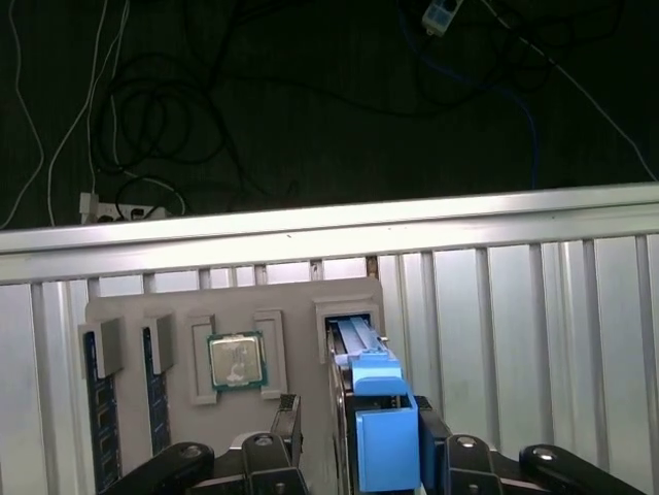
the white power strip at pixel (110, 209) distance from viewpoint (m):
1.10
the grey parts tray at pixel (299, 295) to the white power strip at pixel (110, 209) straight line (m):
1.01
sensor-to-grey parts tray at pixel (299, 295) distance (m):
0.28
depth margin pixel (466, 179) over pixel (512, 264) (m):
0.83
